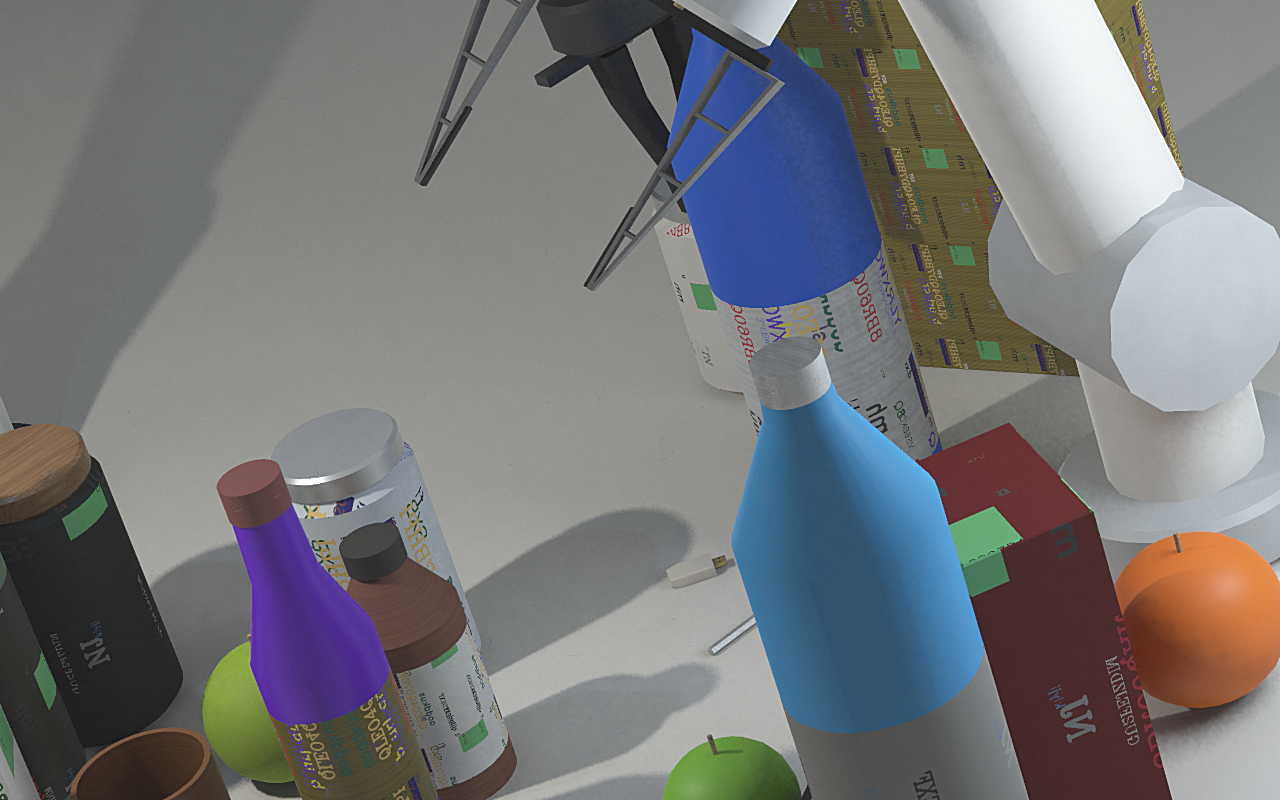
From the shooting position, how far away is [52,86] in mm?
3049

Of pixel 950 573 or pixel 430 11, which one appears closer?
pixel 950 573

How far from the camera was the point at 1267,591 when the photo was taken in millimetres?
2006

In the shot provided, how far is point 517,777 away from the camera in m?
2.149

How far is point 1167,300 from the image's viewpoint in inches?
80.83

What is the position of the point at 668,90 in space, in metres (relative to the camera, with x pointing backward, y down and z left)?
(-2.766, -0.193, -0.018)

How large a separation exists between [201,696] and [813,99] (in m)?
0.464

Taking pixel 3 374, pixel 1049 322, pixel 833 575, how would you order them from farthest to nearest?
pixel 3 374 → pixel 1049 322 → pixel 833 575

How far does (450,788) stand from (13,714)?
0.704 ft

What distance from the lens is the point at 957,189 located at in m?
2.295

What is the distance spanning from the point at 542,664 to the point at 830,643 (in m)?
0.452

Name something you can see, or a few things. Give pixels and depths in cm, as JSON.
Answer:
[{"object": "box", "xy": [1048, 622], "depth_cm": 189.7}]

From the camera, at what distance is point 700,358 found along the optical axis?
7.910 feet

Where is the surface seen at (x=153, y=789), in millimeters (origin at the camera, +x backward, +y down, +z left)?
(-2140, 188, 235)

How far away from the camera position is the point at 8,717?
213.7cm

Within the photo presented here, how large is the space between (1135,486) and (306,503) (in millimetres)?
405

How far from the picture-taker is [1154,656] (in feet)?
6.570

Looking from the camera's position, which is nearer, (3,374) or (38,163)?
(3,374)
